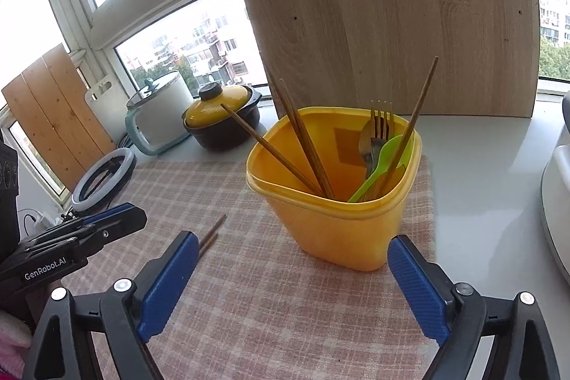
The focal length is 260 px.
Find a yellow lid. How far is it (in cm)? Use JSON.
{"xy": [205, 112], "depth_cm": 47.4}
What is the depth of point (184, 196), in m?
0.446
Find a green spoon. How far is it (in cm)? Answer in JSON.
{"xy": [388, 149], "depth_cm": 22.3}
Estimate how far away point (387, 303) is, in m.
0.223
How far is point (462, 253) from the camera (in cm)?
23.2
